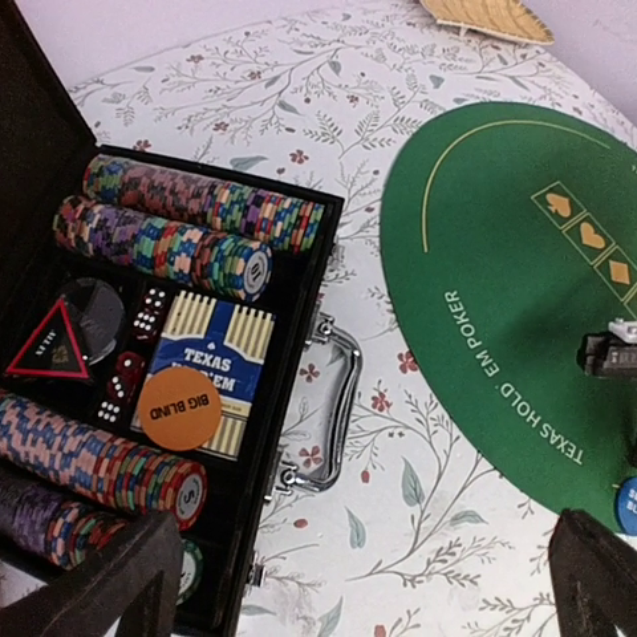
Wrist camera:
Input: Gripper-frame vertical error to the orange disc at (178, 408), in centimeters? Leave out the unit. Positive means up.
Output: -6.1
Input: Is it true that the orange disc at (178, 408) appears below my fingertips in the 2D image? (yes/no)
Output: no
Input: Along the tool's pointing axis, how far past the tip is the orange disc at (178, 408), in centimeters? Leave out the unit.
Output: 12.5
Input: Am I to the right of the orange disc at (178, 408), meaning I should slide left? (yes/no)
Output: yes
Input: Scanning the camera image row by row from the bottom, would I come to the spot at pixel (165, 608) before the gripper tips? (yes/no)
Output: yes
